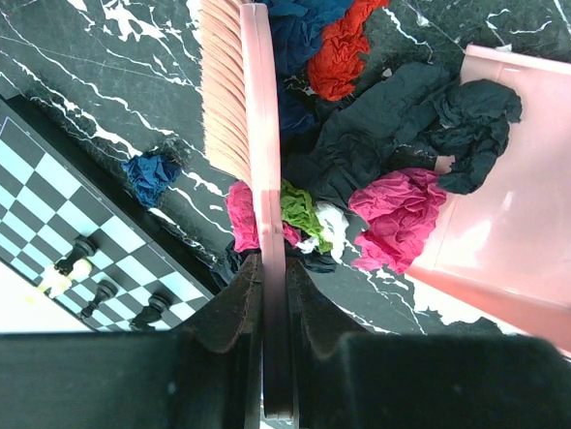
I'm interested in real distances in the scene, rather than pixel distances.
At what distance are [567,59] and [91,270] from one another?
1.419 feet

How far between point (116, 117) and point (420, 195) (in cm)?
21.4

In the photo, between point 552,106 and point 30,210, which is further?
point 30,210

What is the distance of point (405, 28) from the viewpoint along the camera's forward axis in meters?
0.17

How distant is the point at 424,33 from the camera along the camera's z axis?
168mm

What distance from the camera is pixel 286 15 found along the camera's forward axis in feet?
0.56

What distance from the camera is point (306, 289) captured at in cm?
10.5

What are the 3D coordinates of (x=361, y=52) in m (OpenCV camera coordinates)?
(0.036, -0.077, 0.182)

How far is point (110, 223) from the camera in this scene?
0.33 metres

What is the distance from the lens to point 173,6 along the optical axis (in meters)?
0.20

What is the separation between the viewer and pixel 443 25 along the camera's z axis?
0.16 meters

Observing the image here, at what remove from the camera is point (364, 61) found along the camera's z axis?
0.606 ft

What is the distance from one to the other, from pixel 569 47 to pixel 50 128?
1.081 ft

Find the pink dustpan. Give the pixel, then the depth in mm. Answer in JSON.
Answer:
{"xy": [521, 236], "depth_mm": 216}

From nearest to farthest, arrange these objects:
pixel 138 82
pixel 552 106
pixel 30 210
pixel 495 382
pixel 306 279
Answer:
pixel 495 382 → pixel 306 279 → pixel 552 106 → pixel 138 82 → pixel 30 210

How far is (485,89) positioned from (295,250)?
15.8 centimetres

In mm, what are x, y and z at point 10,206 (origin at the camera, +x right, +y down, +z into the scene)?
(-282, -8, 381)

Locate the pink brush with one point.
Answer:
(245,92)

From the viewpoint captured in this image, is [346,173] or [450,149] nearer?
[450,149]
